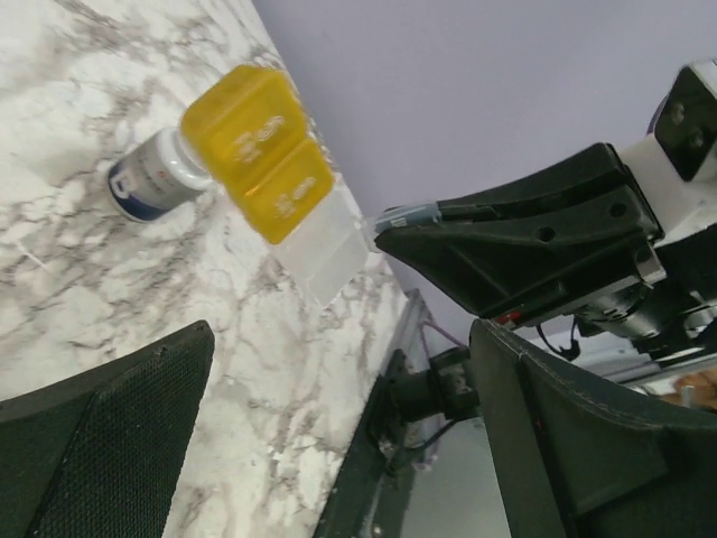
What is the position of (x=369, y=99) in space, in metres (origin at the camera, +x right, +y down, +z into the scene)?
(0.011, -0.305, 0.761)

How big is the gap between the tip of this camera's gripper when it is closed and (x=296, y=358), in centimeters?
31.9

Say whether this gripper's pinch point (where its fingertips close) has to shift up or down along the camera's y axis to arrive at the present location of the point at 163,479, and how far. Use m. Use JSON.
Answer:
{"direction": "down", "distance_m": 0.033}

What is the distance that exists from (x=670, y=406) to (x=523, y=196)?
0.160m

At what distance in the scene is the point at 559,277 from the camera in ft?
0.732

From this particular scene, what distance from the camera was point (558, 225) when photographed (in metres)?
0.207

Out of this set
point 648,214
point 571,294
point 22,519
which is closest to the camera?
point 22,519

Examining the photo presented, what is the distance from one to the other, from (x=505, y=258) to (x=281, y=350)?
10.93 inches

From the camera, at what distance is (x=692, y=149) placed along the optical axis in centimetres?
19.5

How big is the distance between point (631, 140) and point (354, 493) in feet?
2.141

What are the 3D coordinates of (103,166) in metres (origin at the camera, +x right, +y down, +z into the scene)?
(-0.197, -0.082, 0.330)

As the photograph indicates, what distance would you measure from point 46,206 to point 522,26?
2.244 feet

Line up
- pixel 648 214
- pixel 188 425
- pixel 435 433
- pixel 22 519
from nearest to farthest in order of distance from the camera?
pixel 22 519 → pixel 188 425 → pixel 648 214 → pixel 435 433

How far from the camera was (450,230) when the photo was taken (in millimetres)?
215

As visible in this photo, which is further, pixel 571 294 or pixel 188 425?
pixel 571 294

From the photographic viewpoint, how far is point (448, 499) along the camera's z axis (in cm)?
65.0

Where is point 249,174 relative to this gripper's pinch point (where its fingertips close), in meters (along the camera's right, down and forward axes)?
(-0.033, -0.054, 0.006)

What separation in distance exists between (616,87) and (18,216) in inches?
29.83

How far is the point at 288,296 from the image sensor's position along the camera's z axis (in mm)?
485

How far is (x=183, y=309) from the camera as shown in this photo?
0.347 meters

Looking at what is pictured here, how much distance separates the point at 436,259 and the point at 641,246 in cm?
9.5

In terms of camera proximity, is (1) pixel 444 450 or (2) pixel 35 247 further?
(1) pixel 444 450

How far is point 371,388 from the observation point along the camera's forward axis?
1.884 ft

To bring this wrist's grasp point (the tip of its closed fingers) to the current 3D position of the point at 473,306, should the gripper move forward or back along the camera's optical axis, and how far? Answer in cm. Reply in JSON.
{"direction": "forward", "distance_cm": 9.7}

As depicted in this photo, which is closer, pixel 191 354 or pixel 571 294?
pixel 191 354

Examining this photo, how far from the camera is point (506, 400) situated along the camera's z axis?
0.114m

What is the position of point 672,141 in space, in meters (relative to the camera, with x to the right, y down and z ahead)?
(0.148, -0.064, 0.207)
